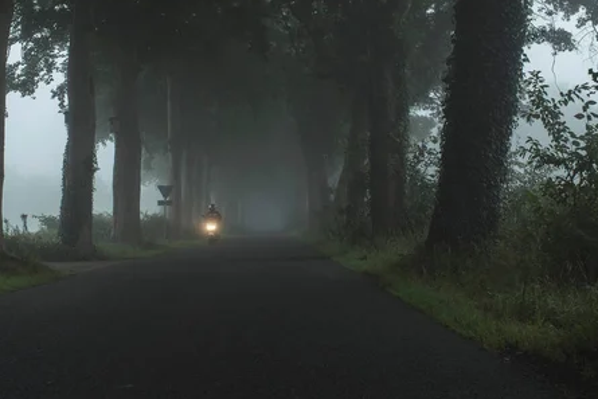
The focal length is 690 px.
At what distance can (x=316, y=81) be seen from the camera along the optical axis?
31040 mm

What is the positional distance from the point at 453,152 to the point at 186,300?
512cm

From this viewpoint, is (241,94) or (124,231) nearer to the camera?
(124,231)

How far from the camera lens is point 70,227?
20.9 m

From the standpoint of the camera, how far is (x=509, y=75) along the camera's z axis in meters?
11.6

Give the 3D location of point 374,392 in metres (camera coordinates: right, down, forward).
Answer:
(0.48, 1.22, 4.37)

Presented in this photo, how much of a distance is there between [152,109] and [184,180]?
4.76 m

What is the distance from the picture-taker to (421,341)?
6.18m

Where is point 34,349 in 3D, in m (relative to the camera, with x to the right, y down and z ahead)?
(-2.23, 1.27, 5.79)

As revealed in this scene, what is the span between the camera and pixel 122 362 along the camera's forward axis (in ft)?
17.4

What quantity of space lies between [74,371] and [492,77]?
875 centimetres

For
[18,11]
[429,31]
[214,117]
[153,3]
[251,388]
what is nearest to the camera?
[251,388]

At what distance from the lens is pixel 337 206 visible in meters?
32.0

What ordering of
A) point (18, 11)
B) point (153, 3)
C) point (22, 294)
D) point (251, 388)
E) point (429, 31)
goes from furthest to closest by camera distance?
point (429, 31) > point (18, 11) > point (153, 3) > point (22, 294) > point (251, 388)

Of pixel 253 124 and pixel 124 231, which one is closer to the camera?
pixel 124 231

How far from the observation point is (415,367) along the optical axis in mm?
5129

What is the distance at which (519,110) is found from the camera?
1208 centimetres

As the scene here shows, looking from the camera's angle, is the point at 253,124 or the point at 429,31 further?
the point at 253,124

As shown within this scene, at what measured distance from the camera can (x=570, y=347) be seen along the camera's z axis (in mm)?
5265

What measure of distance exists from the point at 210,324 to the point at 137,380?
102 inches

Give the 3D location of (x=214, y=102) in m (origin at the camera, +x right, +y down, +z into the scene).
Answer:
(-4.56, -5.22, 36.82)

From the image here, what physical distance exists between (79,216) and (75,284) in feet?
30.1

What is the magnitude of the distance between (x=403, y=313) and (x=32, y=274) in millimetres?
8259
